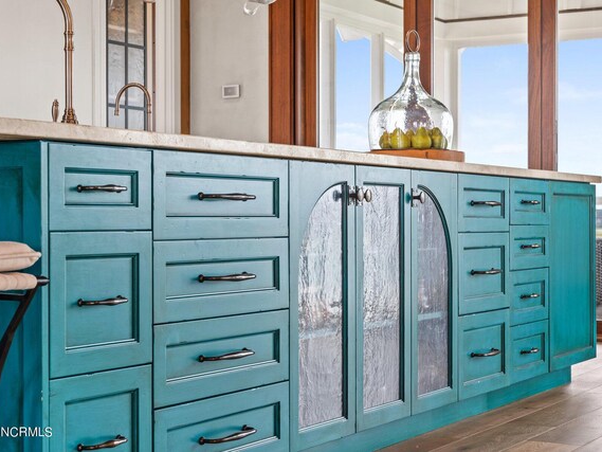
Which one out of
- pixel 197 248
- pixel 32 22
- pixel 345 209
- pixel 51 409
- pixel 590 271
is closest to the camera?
pixel 51 409

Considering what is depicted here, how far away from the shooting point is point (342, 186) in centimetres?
249

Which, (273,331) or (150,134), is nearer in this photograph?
(150,134)

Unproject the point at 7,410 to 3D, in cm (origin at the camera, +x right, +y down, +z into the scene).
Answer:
(-51, 32, 172)

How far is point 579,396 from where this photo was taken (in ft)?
11.7

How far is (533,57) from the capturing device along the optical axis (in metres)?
5.00

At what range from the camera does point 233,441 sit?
6.96 ft

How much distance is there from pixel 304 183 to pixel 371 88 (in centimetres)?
335

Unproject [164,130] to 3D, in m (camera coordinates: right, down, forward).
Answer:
(-0.81, -0.56, 5.84)

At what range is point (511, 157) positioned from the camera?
5.16m

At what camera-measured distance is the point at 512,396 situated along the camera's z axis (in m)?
3.45

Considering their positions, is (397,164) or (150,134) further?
(397,164)

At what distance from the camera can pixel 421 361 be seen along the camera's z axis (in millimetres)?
2829

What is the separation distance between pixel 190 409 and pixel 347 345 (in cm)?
61

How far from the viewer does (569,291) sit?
150 inches

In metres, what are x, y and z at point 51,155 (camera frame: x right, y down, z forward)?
(-0.43, -0.12, 1.70)

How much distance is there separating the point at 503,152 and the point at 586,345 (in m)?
1.51

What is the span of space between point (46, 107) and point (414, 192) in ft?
9.06

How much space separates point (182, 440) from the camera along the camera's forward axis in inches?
78.1

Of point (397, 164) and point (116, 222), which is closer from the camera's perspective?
point (116, 222)

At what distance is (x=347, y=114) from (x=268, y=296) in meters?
3.55

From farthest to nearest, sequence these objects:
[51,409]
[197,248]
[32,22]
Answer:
[32,22] → [197,248] → [51,409]

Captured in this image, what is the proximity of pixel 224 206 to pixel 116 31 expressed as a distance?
11.7 ft
